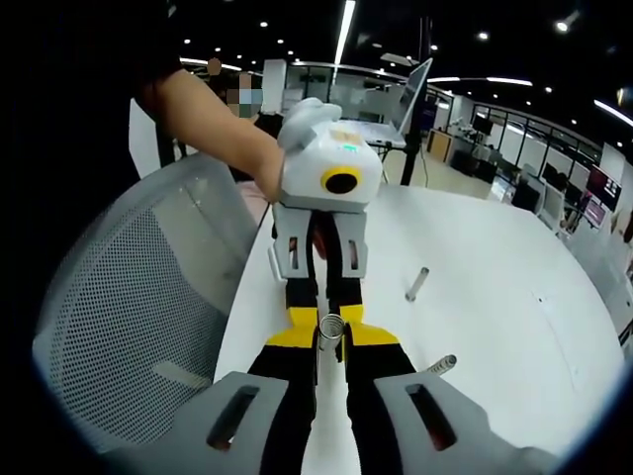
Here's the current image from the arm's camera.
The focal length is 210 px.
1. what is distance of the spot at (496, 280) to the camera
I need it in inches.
12 inches
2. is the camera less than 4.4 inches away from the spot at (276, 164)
No
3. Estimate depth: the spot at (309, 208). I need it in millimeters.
172 millimeters
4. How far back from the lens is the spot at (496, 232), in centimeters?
46 centimeters
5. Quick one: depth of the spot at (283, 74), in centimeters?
444 centimeters
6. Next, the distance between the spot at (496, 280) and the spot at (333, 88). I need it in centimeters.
576 centimeters
